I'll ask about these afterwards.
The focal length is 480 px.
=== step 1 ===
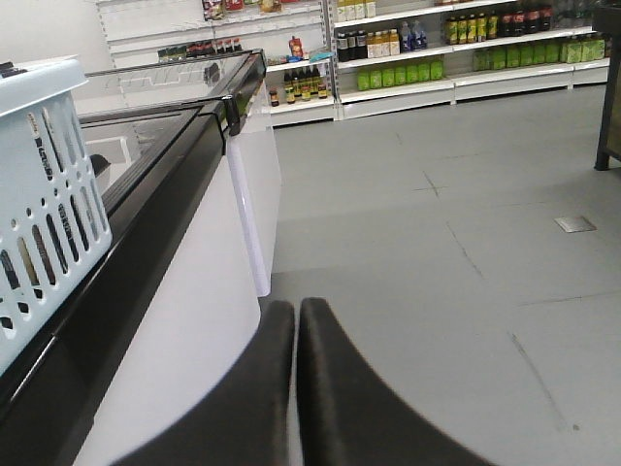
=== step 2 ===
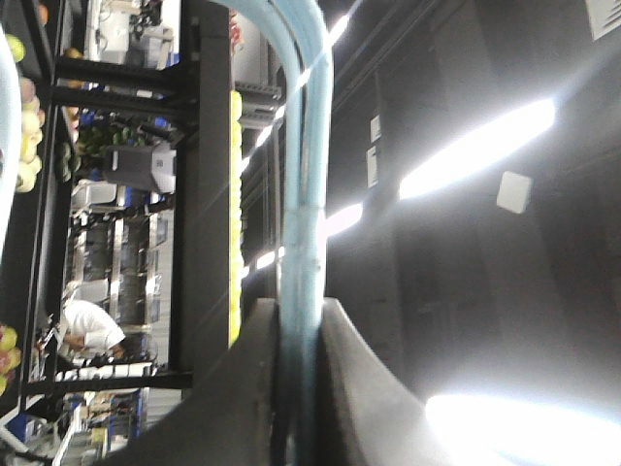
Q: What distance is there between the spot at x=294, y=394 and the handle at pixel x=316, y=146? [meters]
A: 0.06 m
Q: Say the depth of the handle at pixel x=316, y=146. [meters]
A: 0.12 m
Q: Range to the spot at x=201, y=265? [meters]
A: 1.46 m
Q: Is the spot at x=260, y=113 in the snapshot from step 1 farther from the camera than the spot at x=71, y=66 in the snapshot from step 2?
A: no
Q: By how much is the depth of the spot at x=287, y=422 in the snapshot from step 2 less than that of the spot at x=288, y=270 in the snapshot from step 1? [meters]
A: 1.85 m
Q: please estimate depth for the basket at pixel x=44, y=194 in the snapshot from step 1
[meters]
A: 0.32 m
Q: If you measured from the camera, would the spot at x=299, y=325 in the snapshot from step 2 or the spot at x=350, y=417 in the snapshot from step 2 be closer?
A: the spot at x=350, y=417 in the snapshot from step 2
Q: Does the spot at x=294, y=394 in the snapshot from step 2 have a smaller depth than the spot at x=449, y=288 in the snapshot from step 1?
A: yes
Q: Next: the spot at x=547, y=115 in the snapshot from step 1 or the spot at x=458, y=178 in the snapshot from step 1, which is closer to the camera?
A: the spot at x=458, y=178 in the snapshot from step 1
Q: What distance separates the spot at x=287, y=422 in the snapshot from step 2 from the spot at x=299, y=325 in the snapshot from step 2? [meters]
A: 0.02 m
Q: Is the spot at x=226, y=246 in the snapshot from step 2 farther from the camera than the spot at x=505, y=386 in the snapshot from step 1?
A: yes
